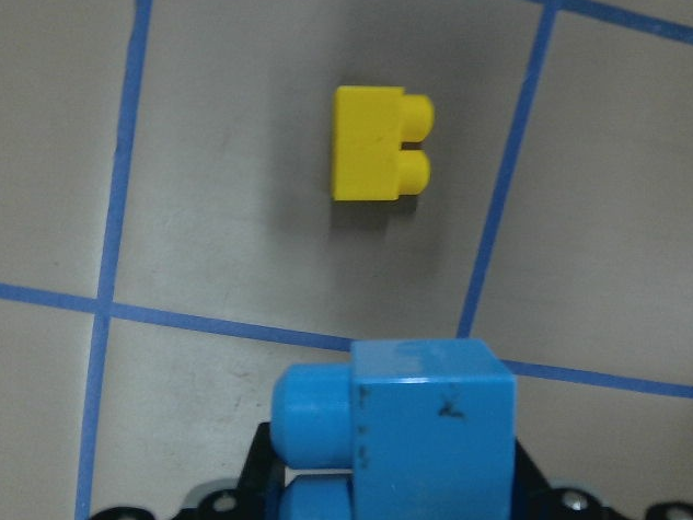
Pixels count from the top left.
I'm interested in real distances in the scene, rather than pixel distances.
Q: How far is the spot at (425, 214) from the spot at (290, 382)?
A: Measured point to point, the spot at (425, 214) and the spot at (290, 382) are 21.8 cm apart.
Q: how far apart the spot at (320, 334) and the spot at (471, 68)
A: distance from the spot at (320, 334) to the spot at (471, 68) is roughly 19.7 cm
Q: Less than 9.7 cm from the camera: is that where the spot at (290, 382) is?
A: Nope
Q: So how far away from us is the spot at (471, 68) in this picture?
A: The estimated depth of the spot at (471, 68) from the camera is 31.7 cm.
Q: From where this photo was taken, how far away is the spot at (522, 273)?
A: The picture puts the spot at (522, 273) at a depth of 34.9 cm.
